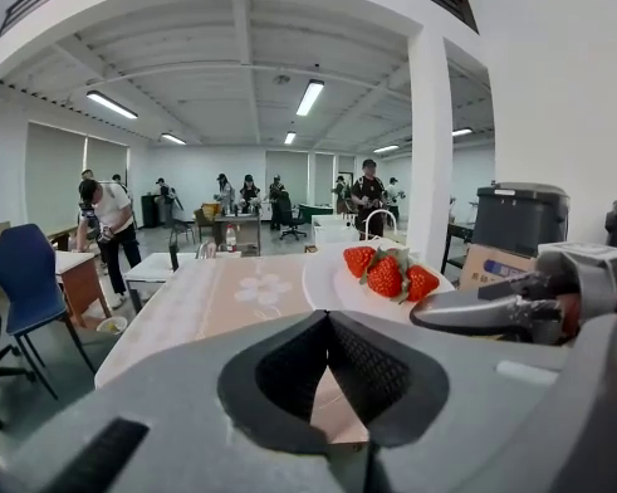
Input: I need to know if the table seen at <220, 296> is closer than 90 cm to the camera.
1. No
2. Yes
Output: 2.
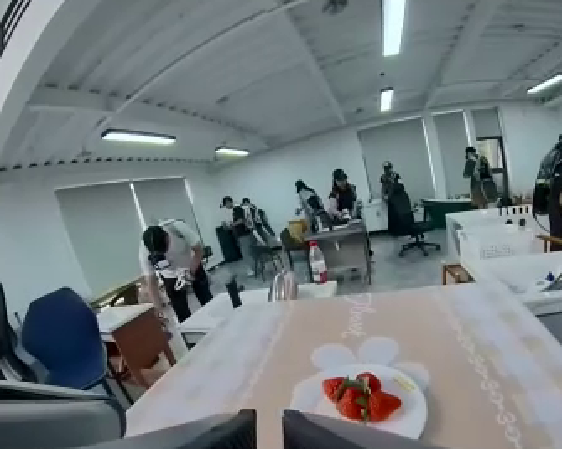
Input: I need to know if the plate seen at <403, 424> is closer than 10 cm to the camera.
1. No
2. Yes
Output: 1.
